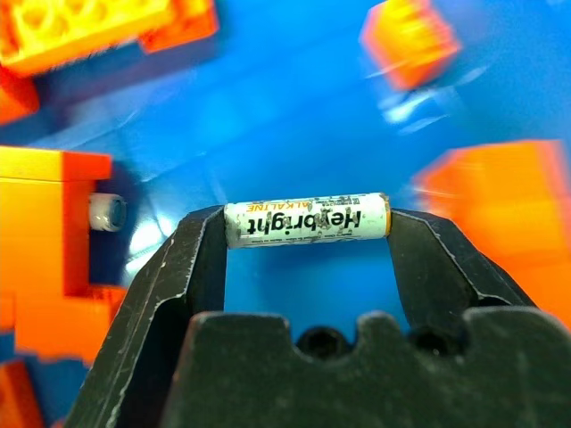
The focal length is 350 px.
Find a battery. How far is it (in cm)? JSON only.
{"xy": [327, 218], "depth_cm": 10.5}
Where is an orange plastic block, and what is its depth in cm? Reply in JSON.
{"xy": [407, 37], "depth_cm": 13.1}
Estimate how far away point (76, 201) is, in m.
0.109
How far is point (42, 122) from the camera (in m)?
0.134
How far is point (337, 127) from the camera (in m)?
0.138
